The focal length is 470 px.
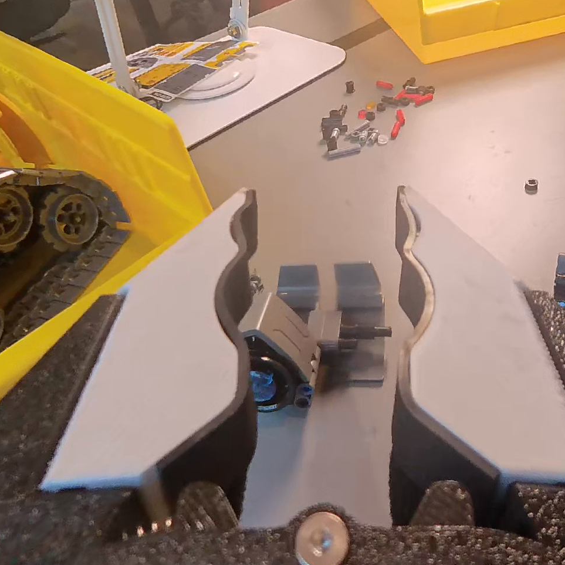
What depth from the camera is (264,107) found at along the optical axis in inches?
15.78

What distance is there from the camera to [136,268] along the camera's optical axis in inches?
8.83

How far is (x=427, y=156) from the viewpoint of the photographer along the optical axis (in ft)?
1.031

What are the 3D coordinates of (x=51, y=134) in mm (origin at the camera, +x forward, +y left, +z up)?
(349, 161, 108)

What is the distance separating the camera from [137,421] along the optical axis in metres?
0.074

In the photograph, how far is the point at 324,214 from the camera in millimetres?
297

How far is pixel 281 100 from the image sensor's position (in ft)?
1.332

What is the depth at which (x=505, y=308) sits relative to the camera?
87 millimetres

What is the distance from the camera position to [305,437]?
0.207m

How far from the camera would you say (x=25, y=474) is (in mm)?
69
